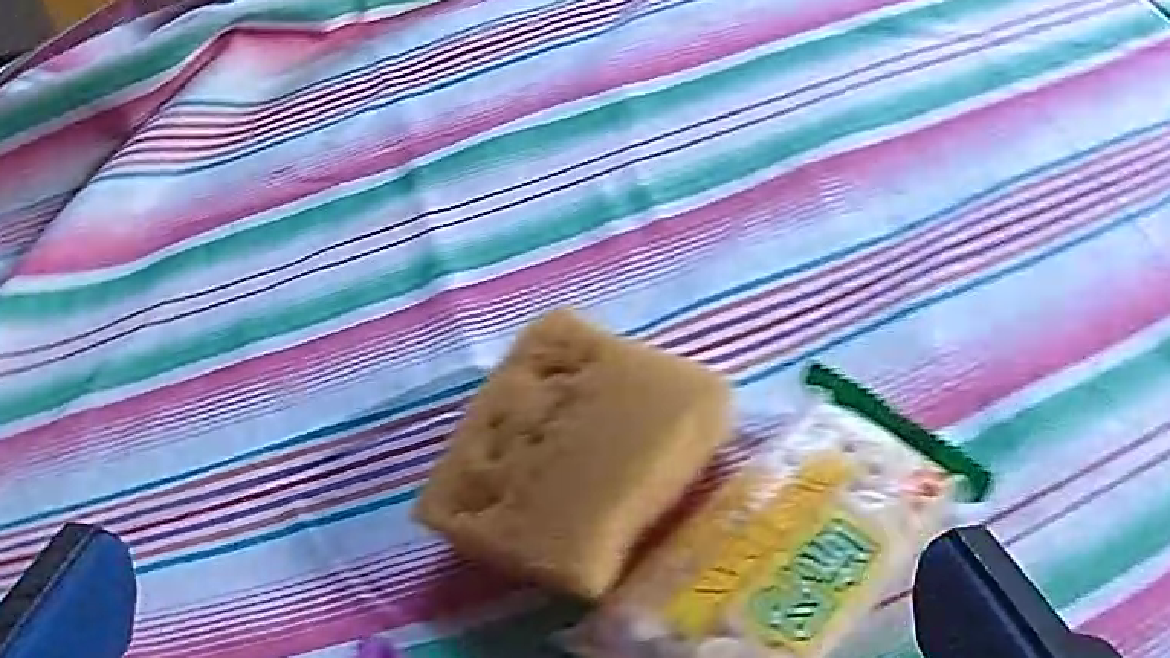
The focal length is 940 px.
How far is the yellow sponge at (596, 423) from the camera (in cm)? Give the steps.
Real size ≈ 7.1 cm
Endpoints: (491, 569), (653, 345)
Size in the image = sqrt((653 - 491)^2 + (569 - 345)^2) = 276 px
Distance = focal length * real size / size in the image = 940 * 7.1 / 276 = 24.2 cm
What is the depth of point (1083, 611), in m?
0.20
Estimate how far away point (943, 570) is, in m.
0.10
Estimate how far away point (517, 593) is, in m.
0.24
